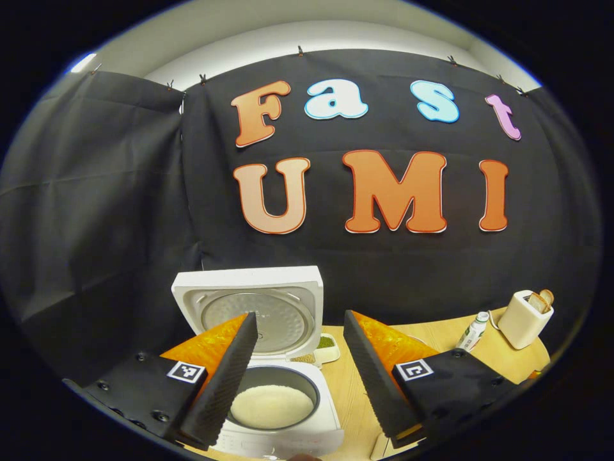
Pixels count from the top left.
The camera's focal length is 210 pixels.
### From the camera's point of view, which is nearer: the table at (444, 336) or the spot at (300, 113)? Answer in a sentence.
Weighing the table at (444, 336) against the spot at (300, 113) for camera distance, the nearer is the table at (444, 336).

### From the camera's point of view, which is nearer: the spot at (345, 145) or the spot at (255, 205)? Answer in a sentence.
Weighing the spot at (345, 145) against the spot at (255, 205) for camera distance, the nearer is the spot at (345, 145).

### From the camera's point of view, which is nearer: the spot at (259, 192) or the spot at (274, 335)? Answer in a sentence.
Weighing the spot at (259, 192) against the spot at (274, 335) for camera distance, the nearer is the spot at (274, 335).

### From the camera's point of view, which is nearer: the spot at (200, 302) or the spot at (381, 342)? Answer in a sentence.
Weighing the spot at (200, 302) against the spot at (381, 342) for camera distance, the nearer is the spot at (381, 342).

